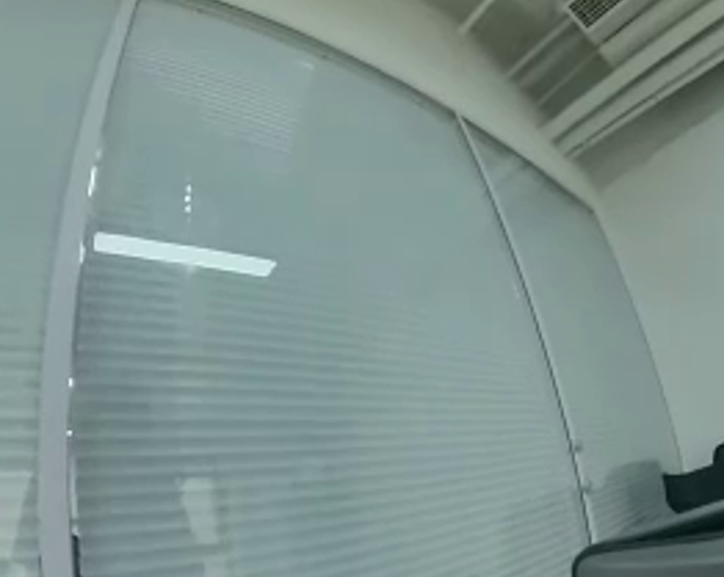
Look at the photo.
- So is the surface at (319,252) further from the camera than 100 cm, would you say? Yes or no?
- No.
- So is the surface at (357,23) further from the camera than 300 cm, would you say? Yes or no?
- No.
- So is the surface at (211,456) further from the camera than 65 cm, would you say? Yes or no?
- No.
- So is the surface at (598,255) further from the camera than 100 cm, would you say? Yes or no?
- Yes.
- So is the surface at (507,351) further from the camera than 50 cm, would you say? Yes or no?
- Yes.
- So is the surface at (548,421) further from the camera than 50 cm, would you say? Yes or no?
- Yes.
